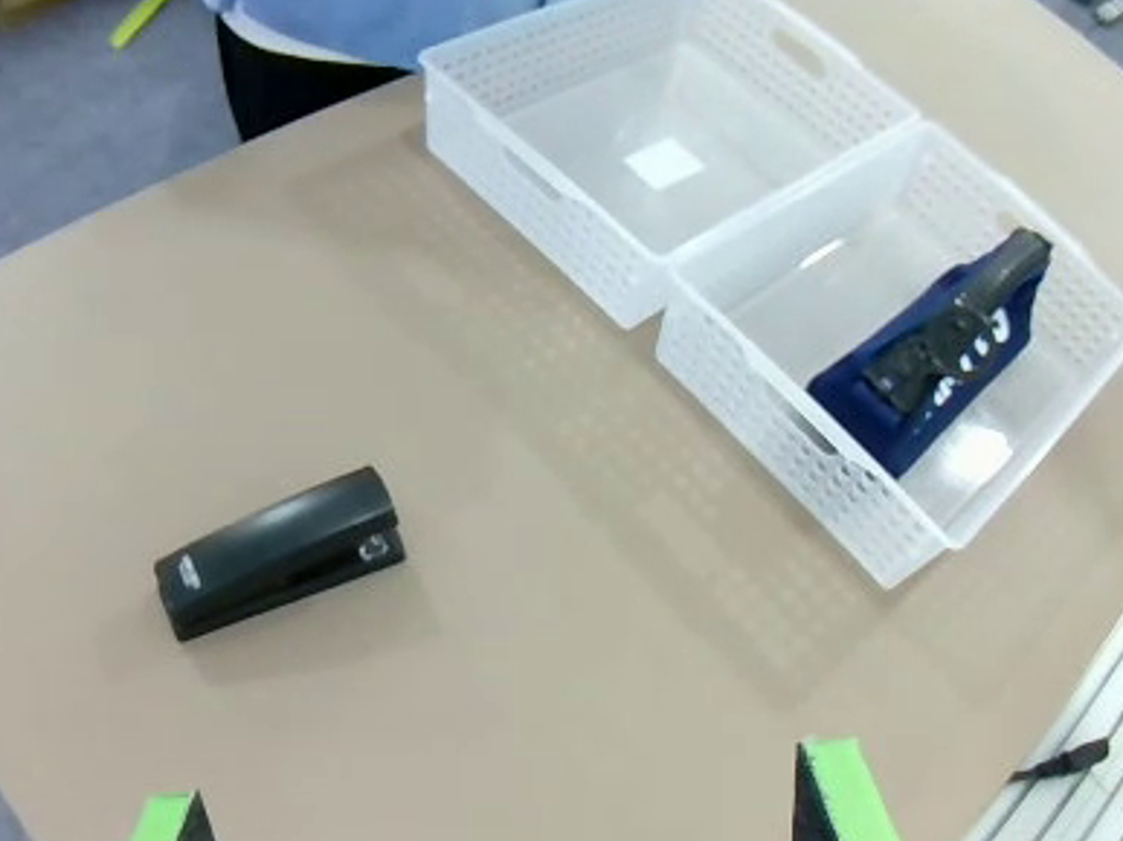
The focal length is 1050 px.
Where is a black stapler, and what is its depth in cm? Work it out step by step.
Location: (320, 537)
Edges: (159, 596), (394, 510)
Apparent span = sqrt((394 - 159)^2 + (596 - 510)^2) = 250 px
Actual span: about 11.5 cm
Distance from the camera = focal length * actual span / apparent span = 1050 * 11.5 / 250 = 48.3 cm
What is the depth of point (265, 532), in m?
0.475
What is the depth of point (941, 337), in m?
0.514
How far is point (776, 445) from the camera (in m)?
0.553
